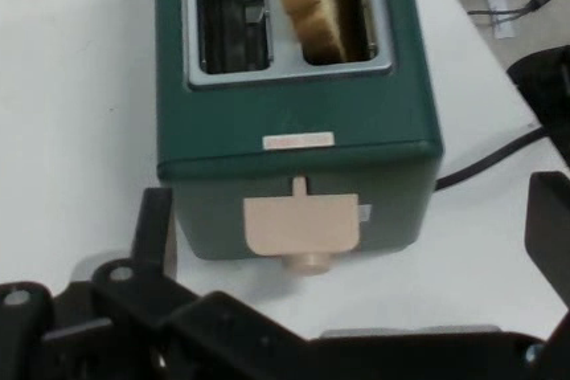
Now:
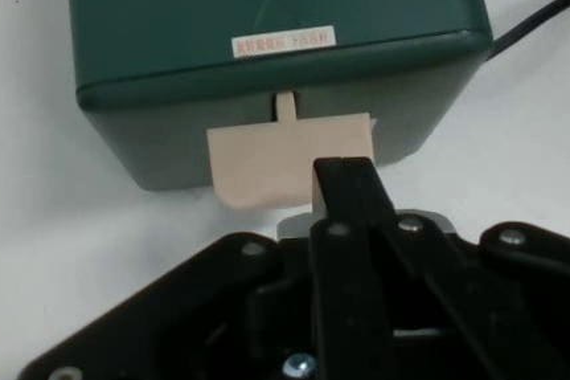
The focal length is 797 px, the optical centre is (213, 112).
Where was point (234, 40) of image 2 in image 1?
[265, 138]
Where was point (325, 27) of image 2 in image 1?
[327, 132]
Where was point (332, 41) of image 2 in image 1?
[331, 142]
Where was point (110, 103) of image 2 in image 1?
[179, 176]
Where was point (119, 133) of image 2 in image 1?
[183, 200]
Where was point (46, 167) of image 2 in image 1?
[123, 237]
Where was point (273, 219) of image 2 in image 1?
[297, 287]
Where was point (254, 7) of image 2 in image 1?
[280, 117]
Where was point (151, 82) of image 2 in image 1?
[207, 163]
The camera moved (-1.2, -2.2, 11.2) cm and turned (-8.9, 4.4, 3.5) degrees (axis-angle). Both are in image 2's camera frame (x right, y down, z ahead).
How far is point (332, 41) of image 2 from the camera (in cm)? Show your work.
In image 1: (331, 142)
Lens distortion: small
Without the rotation = (331, 142) rotated by (8.9, -4.4, -3.5) degrees = (267, 13)
Disparity in x = 267 − 332 = -65 px
Pixels from centre = 267 − 213 = 54 px
Depth = (focal length × move right − pixels from centre × move ahead) / disparity = (797 × (-1.2) − 54 × 11.2) / (-65) = (-956.4 − 604.8) / (-65) = -1561.2 / (-65) = 24.0 cm
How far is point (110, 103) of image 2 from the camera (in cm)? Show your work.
In image 1: (179, 176)
Lens distortion: small
Without the rotation = (179, 176) rotated by (8.9, -4.4, -3.5) degrees = (118, 56)
Disparity in y = 56 − 103 = -47 px
Pixels from centre = 56 − 112 = -56 px
Depth = (focal length × move down − pixels from centre × move ahead) / disparity = (797 × (-2.2) − (-56) × 11.2) / (-47) = (-1753.4 − (-627.2)) / (-47) = -1126.2 / (-47) = 24.0 cm
